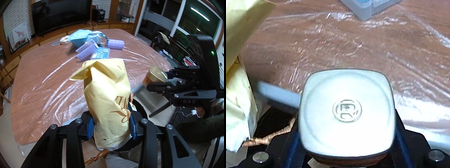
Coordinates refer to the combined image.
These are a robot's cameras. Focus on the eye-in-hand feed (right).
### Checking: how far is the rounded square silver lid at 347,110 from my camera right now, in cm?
I'd estimate 9.7 cm.

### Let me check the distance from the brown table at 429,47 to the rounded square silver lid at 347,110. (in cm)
About 15.0 cm.

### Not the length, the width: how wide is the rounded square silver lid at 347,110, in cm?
Around 4.5 cm, I'd say.

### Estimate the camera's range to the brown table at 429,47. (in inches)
8.4 in from the camera.

